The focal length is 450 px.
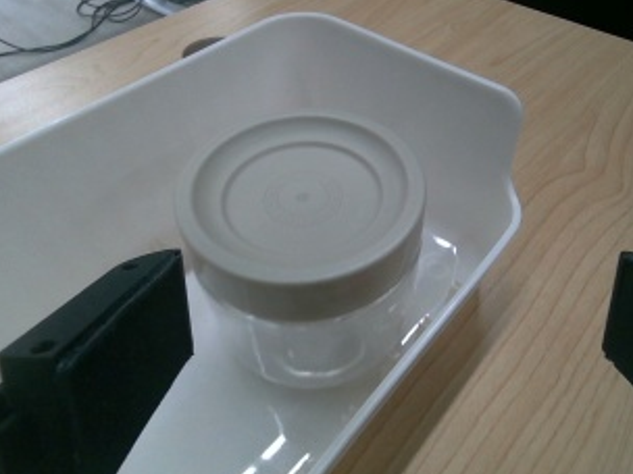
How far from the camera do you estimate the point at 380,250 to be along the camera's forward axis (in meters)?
0.125

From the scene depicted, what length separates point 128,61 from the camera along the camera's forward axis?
1.246 feet

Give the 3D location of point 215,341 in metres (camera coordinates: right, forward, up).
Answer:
(-0.045, 0.211, -0.048)

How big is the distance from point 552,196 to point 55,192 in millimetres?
250

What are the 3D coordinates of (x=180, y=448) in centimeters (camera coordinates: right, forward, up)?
(-5.3, 18.3, -8.4)

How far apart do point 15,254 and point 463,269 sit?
0.634ft

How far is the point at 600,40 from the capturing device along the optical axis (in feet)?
1.201

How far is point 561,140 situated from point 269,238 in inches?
9.52

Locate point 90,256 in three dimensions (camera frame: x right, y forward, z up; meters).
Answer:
(-0.095, 0.201, -0.008)

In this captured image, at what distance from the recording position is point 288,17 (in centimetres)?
20.4

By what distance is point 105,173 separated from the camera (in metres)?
0.190

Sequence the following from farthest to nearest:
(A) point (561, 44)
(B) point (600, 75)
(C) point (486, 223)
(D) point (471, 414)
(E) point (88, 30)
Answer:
(E) point (88, 30)
(A) point (561, 44)
(B) point (600, 75)
(C) point (486, 223)
(D) point (471, 414)

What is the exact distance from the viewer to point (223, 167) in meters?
0.155

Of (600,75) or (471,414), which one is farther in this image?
(600,75)

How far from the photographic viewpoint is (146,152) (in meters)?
0.197

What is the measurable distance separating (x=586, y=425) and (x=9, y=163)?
0.238m

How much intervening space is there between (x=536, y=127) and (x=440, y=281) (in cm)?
15.1

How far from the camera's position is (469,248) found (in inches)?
8.85

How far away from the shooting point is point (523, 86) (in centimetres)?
32.9

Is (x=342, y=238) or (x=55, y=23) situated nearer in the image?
(x=342, y=238)

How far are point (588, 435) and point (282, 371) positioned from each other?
0.411 ft

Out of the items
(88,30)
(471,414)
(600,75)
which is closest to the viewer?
(471,414)

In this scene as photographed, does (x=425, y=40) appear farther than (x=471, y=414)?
Yes
